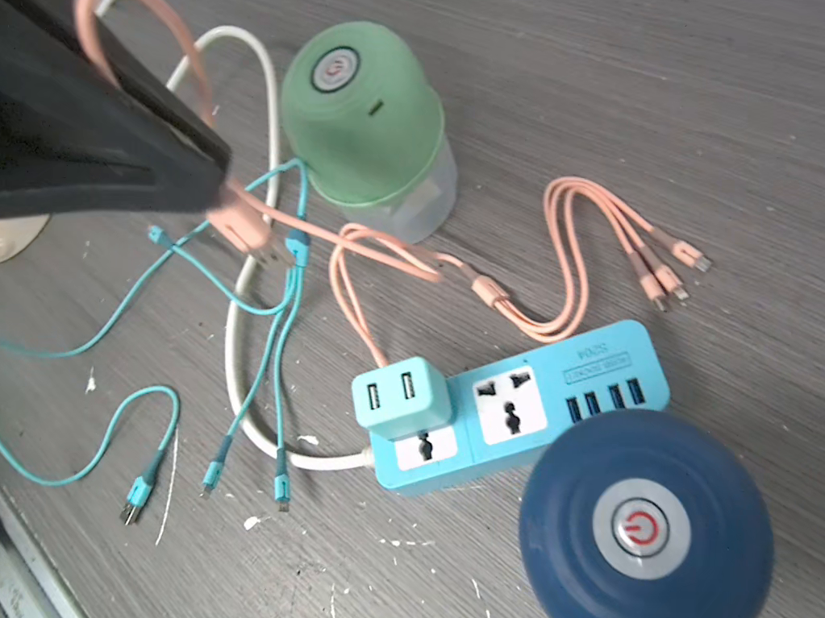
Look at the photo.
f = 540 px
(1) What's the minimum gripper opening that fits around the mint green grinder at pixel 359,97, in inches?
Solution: 3.3 in.
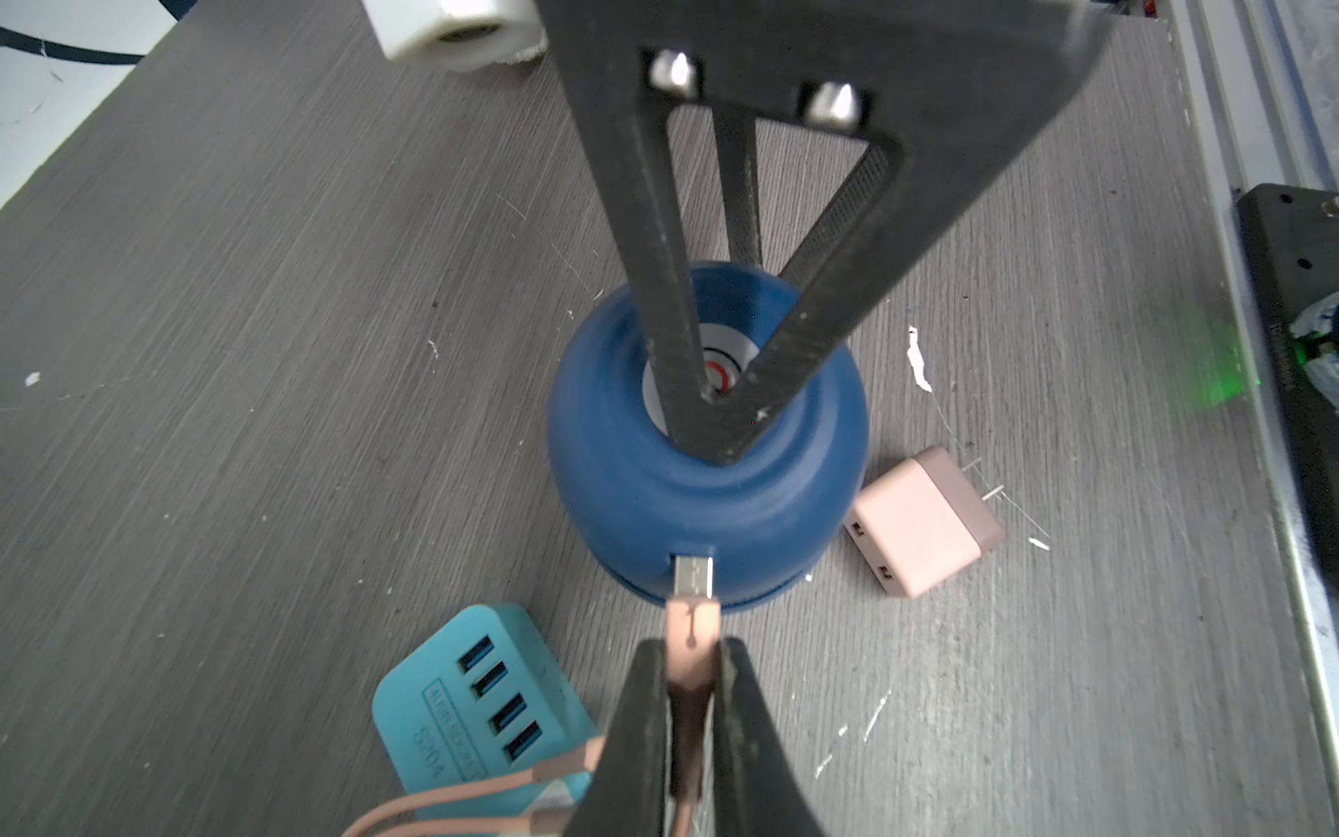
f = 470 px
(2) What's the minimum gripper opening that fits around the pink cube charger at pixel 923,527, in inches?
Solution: 2.0 in.
